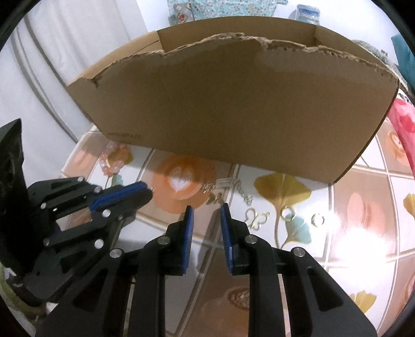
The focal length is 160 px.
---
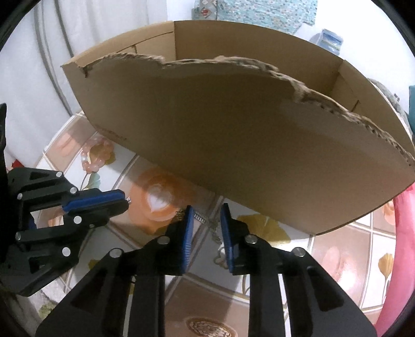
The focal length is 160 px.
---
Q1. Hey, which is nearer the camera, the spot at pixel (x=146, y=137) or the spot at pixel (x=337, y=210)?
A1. The spot at pixel (x=337, y=210) is nearer.

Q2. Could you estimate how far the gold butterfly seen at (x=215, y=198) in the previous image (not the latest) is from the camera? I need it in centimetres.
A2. The depth is 13.4 centimetres.

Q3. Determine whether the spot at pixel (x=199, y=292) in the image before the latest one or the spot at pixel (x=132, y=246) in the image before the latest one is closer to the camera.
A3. I'd say the spot at pixel (x=199, y=292) in the image before the latest one.

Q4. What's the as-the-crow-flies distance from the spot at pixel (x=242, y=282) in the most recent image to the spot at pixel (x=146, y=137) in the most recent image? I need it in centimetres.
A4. It comes to 13.5 centimetres.

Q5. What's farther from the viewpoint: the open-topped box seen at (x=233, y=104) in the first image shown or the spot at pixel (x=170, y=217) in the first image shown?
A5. The more distant is the spot at pixel (x=170, y=217) in the first image shown.

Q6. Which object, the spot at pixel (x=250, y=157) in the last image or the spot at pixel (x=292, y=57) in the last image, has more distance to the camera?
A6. The spot at pixel (x=292, y=57) in the last image is the farther one.

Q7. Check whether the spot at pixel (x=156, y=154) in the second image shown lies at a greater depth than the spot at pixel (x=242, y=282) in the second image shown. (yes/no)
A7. yes

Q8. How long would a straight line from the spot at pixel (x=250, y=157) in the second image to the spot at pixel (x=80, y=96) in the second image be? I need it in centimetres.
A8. 17.3 centimetres or so.

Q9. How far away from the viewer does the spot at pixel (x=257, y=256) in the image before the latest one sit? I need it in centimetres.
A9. The camera is 6.4 centimetres from the spot at pixel (x=257, y=256) in the image before the latest one.

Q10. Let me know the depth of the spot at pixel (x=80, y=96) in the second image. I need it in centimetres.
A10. I'd say 11.4 centimetres.

